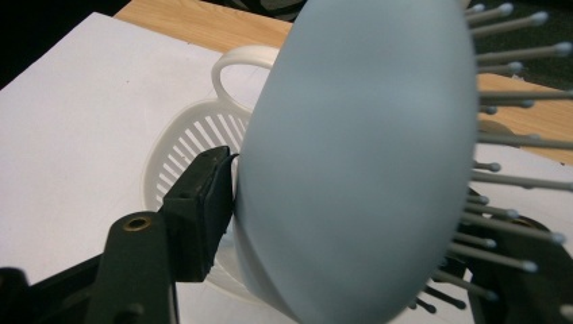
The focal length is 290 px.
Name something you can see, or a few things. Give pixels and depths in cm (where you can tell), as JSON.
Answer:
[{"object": "basket", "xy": [192, 138], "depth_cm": 20.5}, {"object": "brush", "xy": [358, 135]}]

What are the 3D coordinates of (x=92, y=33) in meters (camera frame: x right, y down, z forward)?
(-0.274, -0.182, 0.412)

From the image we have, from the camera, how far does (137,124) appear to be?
0.315 meters

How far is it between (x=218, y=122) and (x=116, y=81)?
23.1cm

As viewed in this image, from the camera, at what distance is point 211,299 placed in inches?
8.59

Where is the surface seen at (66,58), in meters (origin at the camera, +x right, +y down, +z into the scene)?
(-0.295, -0.139, 0.392)

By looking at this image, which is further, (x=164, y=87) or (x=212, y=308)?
(x=164, y=87)

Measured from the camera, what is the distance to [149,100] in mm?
330

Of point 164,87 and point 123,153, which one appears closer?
point 123,153

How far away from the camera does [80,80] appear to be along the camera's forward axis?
14.39 inches

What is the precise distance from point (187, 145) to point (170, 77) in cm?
17.8

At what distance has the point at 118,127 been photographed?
0.317m

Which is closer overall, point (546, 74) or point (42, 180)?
point (42, 180)

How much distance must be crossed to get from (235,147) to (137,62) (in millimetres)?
233

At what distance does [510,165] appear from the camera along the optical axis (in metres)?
0.234

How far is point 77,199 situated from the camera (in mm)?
280

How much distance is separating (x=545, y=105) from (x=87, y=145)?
1.511 ft

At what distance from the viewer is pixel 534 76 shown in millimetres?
1070
